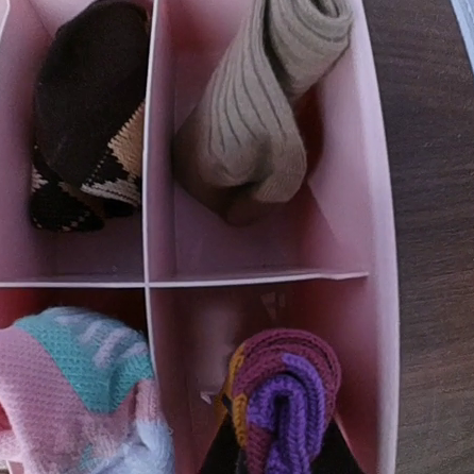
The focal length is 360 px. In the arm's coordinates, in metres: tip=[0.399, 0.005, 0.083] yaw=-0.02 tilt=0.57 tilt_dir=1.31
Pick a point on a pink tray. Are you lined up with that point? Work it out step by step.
Pink tray: at (309, 290)
Spot straight below the gripper: (280, 409)
Offset right in the picture ≈ 0.019 m
Offset up in the picture ≈ 0.031 m
Picture right, in the arm's axes = (cos(yaw), sin(yaw)) = (cos(-0.02), sin(-0.02)) = (1.000, -0.020)
Picture up, in the arm's axes = (-sin(yaw), cos(yaw)) = (0.020, 1.000)
Move = offset right × picture right + offset up × picture up = 0.019 × (1.000, -0.020) + 0.031 × (0.020, 1.000) = (0.020, 0.031) m
Goal = tip + move = (0.399, 0.005) + (0.020, 0.031) = (0.419, 0.036) m
Distance to move = √(0.020² + 0.031²) = 0.037 m
Lined up (within 0.02 m)? 0.037 ≥ 0.02, so no
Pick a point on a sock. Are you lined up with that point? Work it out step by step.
Sock: at (239, 155)
Spot straight below the gripper: (280, 409)
Offset right in the picture ≈ -0.010 m
Offset up in the picture ≈ 0.077 m
Picture right, in the arm's axes = (cos(yaw), sin(yaw)) = (cos(-0.02), sin(-0.02)) = (1.000, -0.020)
Picture up, in the arm's axes = (-sin(yaw), cos(yaw)) = (0.020, 1.000)
Move = offset right × picture right + offset up × picture up = -0.010 × (1.000, -0.020) + 0.077 × (0.020, 1.000) = (-0.008, 0.077) m
Goal = tip + move = (0.399, 0.005) + (-0.008, 0.077) = (0.391, 0.082) m
Distance to move = √((-0.008)² + 0.077²) = 0.077 m
Lined up (within 0.02 m)? 0.077 ≥ 0.02, so no
